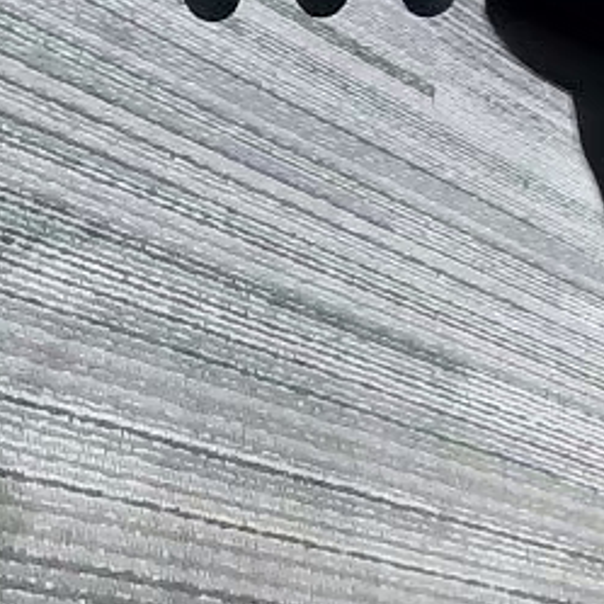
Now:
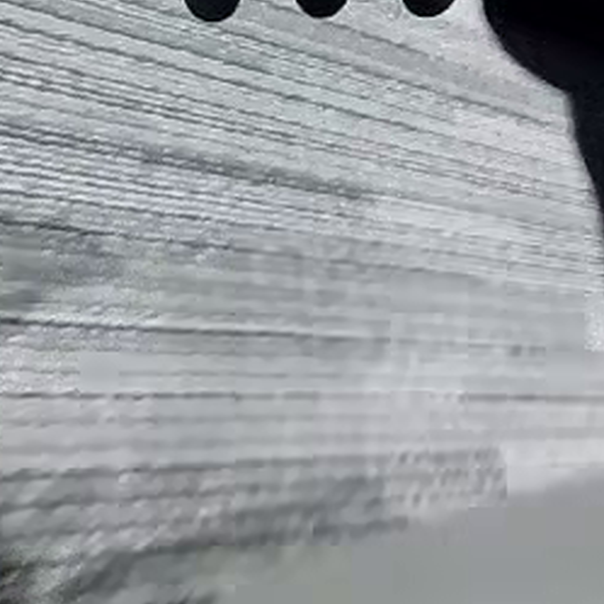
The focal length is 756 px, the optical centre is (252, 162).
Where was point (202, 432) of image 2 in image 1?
[276, 570]
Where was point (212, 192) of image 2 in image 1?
[326, 344]
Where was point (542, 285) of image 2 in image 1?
out of view
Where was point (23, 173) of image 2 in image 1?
[176, 300]
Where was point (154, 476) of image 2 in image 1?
[228, 601]
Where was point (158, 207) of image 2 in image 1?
[279, 350]
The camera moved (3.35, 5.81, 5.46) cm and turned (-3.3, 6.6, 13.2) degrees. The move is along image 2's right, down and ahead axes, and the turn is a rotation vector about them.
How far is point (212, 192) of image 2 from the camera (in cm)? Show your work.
In image 1: (326, 344)
Lens distortion: small
Without the rotation = (326, 344) rotated by (3.3, -6.6, -13.2) degrees = (273, 286)
Shift in y = 286 - 192 = 94 px
Pixels from centre = 286 - 162 = 124 px
Depth = (focal length × move down - pixels from centre × move ahead) / shift = (756 × 5.81 - 124 × 5.46) / 94 = (4392.36 - 677.04) / 94 = 3715.32 / 94 = 39.5 cm
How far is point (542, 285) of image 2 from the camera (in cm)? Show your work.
In image 1: out of view, so can't triangulate
Estimated depth ≈ 51.0 cm
